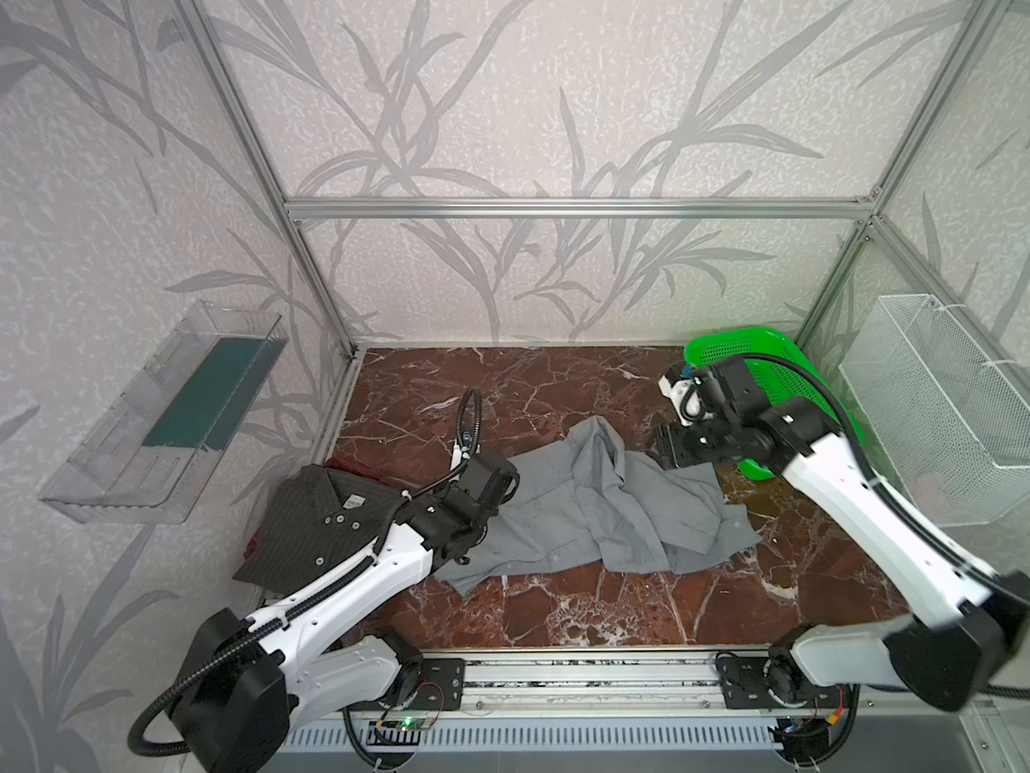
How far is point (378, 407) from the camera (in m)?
1.127
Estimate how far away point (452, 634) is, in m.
0.811
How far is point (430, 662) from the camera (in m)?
0.771
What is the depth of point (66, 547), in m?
0.564
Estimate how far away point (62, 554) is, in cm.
55.6
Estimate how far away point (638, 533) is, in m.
0.867
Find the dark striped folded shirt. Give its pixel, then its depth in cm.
(313, 506), 88.7 cm
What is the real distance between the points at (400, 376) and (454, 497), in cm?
63.8
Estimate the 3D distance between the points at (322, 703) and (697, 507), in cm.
65.8
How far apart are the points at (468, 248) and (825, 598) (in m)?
0.995
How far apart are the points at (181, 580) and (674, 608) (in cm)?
80.3
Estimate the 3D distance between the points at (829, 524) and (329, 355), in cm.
121.1
